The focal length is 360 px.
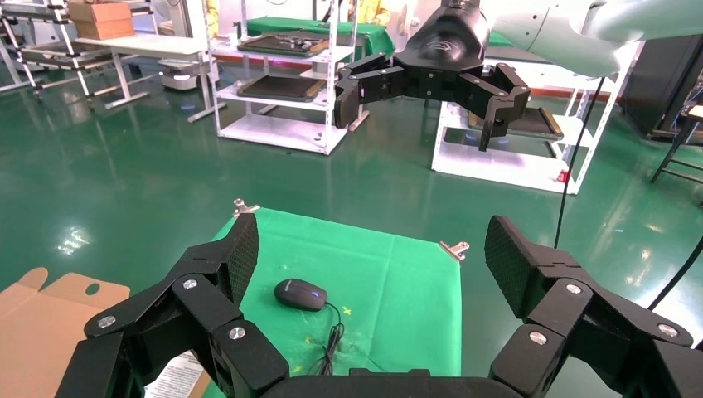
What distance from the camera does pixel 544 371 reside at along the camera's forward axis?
2.97 inches

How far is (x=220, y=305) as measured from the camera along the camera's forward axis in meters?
0.096

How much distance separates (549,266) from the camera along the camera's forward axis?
0.118m

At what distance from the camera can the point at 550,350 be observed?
81 millimetres

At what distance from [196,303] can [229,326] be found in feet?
0.048

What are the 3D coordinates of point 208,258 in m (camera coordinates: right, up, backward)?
(-0.048, -0.019, -0.121)

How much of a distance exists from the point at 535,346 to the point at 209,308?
0.265 feet

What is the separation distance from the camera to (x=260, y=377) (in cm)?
7.5

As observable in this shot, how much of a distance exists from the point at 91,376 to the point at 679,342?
0.445 feet

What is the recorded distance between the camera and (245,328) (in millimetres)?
88

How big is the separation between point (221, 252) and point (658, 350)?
125 mm

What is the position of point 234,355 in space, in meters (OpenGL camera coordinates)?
(-0.026, -0.034, -0.080)

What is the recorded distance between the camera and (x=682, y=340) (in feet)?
0.290

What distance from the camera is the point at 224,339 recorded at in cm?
8.4

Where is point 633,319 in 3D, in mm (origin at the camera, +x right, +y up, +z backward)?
(74, -31, -94)

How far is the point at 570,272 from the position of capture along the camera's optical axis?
0.378 feet

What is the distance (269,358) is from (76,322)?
2.535 ft
